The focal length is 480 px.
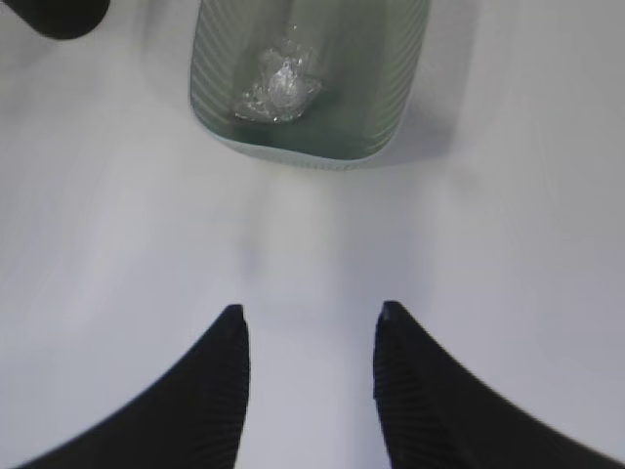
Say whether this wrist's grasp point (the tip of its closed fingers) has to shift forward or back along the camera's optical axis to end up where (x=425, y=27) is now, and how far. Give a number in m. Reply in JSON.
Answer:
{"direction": "forward", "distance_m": 0.208}

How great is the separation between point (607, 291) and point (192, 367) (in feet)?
1.360

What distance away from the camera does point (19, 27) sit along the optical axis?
1.399 ft

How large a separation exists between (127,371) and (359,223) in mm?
228

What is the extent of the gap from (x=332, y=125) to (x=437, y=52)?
0.376 feet

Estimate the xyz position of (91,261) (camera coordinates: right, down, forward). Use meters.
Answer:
(-0.187, 0.039, 0.405)

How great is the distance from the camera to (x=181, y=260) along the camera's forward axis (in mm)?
405

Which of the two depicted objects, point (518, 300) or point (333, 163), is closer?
point (333, 163)

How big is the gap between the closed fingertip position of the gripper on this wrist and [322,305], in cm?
28.5

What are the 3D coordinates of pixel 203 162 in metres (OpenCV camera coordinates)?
(-0.096, -0.046, 0.414)

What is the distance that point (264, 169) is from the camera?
1.356ft

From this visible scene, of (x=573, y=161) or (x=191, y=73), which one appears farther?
(x=573, y=161)

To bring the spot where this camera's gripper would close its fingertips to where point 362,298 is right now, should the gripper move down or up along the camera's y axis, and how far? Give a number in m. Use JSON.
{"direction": "down", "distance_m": 0.044}

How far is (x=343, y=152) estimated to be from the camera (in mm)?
410

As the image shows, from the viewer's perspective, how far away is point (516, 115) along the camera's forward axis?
418 mm

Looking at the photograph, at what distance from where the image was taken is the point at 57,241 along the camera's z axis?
1.336 ft

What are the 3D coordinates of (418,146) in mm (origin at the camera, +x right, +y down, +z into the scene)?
(90, -60, 416)

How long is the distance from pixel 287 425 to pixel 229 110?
0.263m

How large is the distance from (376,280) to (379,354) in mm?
296

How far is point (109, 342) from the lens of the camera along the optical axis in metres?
0.398

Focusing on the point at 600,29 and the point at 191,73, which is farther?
the point at 600,29

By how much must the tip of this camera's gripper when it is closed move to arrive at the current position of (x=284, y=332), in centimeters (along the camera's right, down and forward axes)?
(-2.3, 7.2, 27.8)

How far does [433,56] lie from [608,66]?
15.3cm

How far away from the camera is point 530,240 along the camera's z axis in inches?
16.02

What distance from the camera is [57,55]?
424 mm
